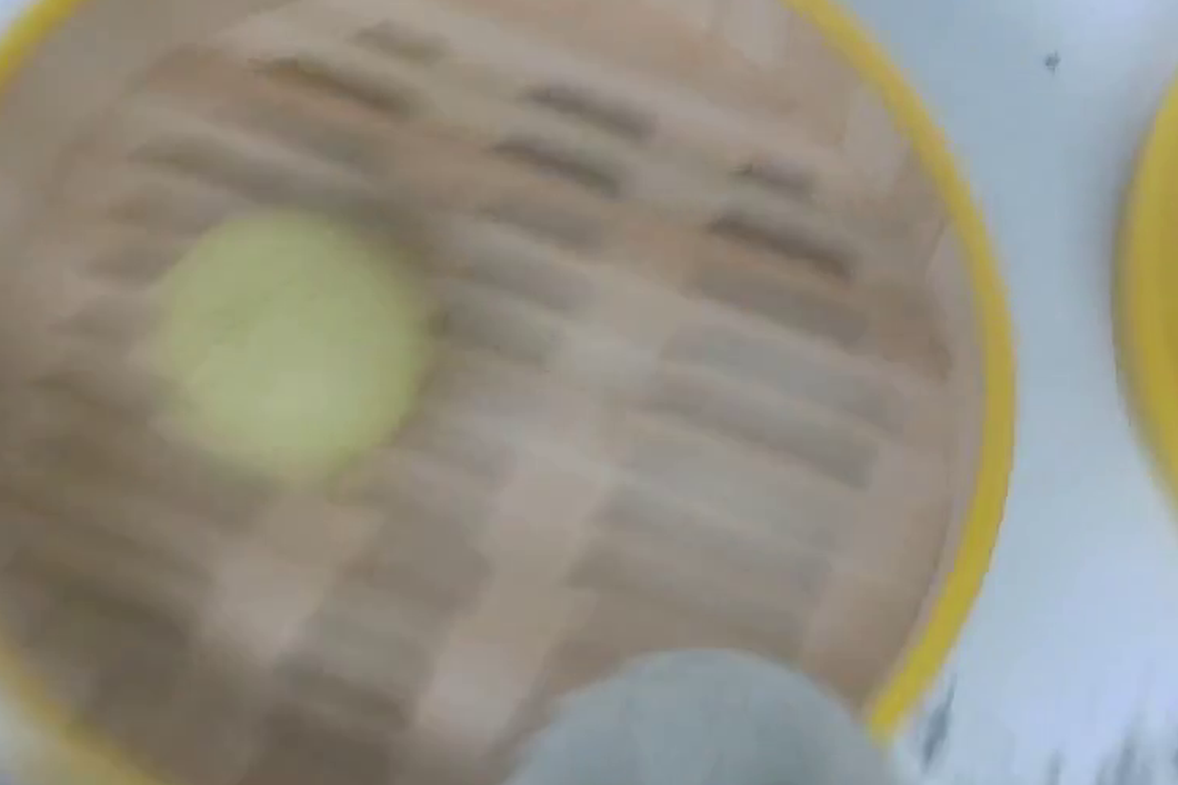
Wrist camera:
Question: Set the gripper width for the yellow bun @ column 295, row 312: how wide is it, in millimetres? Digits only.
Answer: 63

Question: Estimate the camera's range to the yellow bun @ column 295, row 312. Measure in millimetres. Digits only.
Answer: 329

